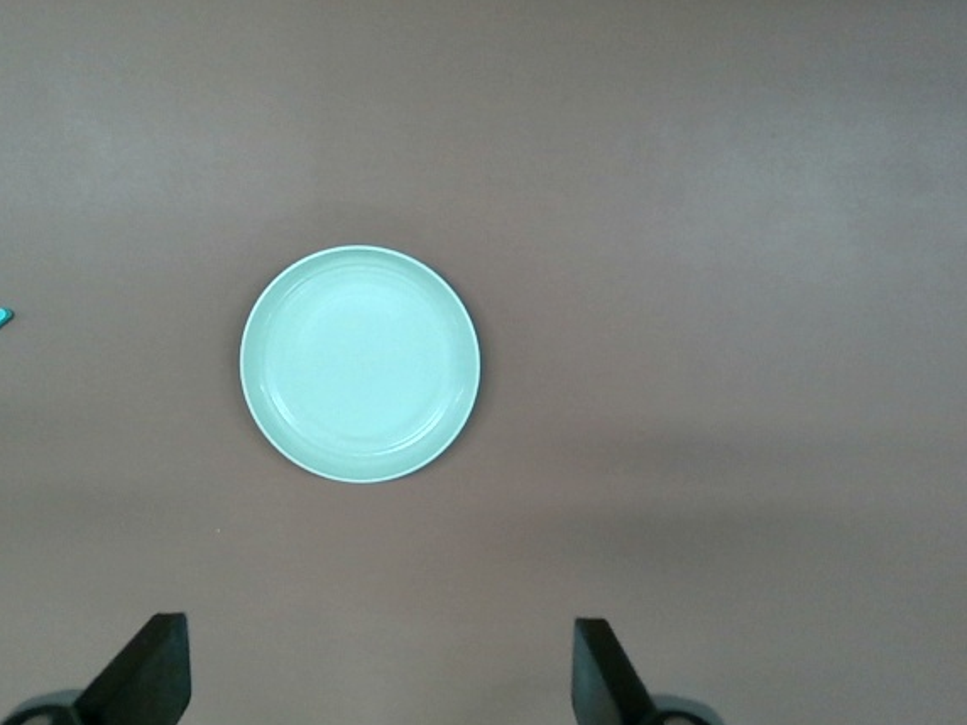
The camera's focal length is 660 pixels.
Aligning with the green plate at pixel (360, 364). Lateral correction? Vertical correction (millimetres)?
Slide 45 millimetres left and 39 millimetres up.

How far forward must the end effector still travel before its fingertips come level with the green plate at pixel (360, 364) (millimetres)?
Around 406 millimetres forward.

